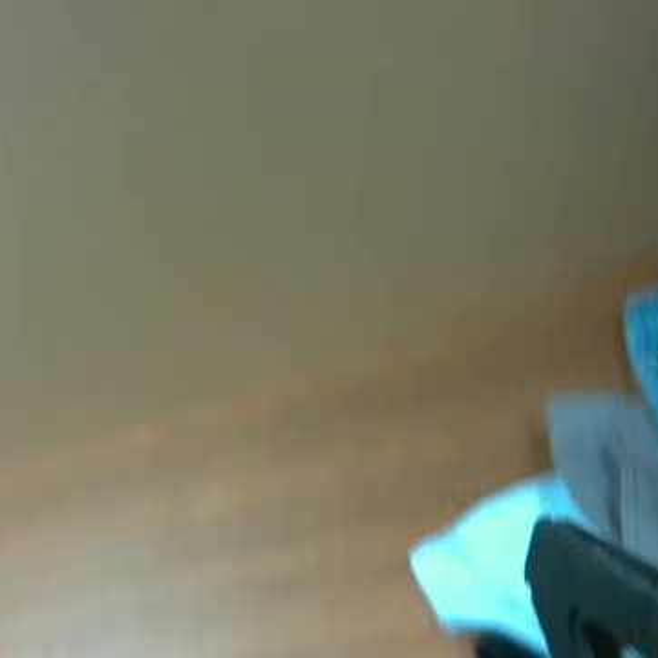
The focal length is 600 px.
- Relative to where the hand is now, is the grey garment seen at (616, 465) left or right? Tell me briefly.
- Right.
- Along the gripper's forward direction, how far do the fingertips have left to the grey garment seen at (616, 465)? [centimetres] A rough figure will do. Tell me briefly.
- That'd be 23 centimeters.
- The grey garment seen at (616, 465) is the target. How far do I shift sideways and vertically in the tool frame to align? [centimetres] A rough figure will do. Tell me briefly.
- Move 23 centimeters right and 16 centimeters down.
